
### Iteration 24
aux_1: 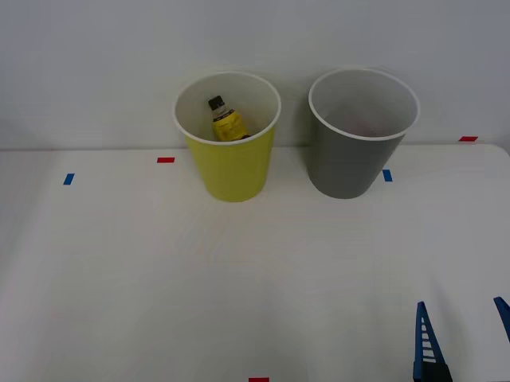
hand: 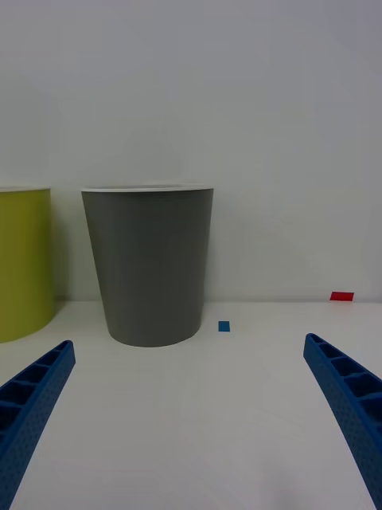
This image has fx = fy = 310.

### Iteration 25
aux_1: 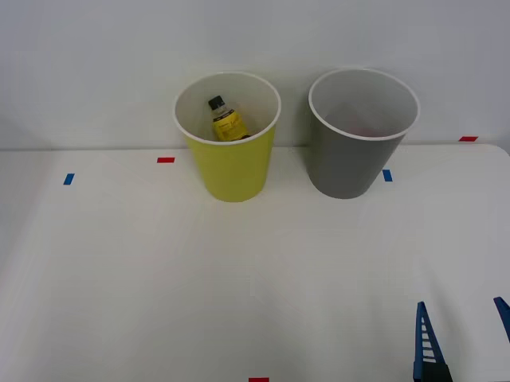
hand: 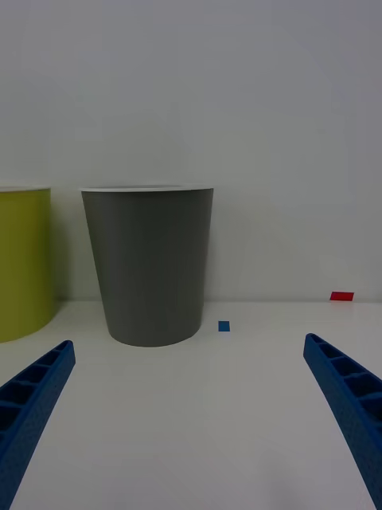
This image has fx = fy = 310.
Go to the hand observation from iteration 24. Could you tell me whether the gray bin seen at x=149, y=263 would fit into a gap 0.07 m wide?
Nope.
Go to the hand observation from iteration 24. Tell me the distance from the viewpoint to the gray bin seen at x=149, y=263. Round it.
Roughly 0.41 m.
